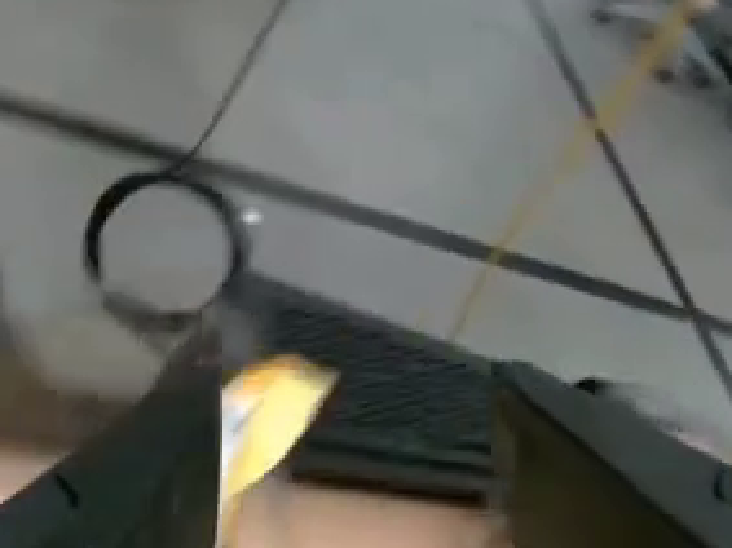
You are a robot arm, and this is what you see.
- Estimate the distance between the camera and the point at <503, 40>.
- 3.10 m
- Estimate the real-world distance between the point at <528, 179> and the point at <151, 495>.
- 2.54 m
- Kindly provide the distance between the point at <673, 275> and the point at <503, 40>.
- 1.05 m
